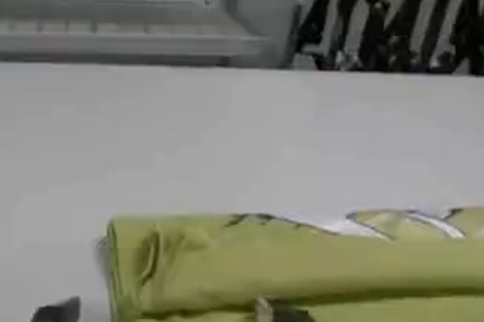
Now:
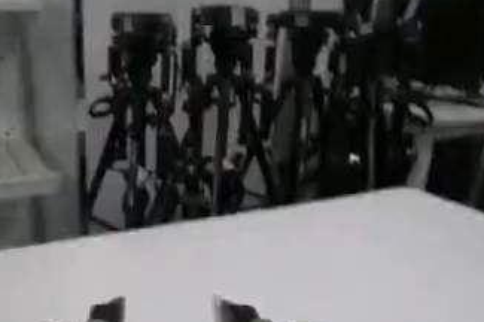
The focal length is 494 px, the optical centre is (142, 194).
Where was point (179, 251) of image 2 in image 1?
[410, 91]
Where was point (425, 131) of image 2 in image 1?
out of view
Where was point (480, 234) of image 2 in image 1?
out of view
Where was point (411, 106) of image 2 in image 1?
out of view
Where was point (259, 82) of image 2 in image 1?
out of view
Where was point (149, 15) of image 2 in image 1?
out of view
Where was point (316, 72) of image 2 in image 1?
out of view
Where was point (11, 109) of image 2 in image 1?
out of view
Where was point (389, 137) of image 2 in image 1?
out of view
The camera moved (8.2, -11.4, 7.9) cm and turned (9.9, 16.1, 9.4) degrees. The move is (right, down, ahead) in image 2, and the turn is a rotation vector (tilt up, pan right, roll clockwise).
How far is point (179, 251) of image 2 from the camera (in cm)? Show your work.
Same point in image 1: (410, 91)
Lens distortion: small
Corrected for the turn = (410, 91) rotated by (-9.9, -16.1, -9.4) degrees = (236, 157)
Disparity in y = 157 - 251 = -94 px
Pixels from centre = 157 - 194 = -37 px
Depth = (focal length * move down - pixels from centre * move ahead) / disparity = (494 * (-11.4) - (-37) * 7.9) / (-94) = (-5631.6 - (-292.3)) / (-94) = -5339.3 / (-94) = 56.8 cm
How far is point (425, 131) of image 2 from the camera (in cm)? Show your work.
Same point in image 1: out of view, so can't triangulate
Depth: about 154.0 cm
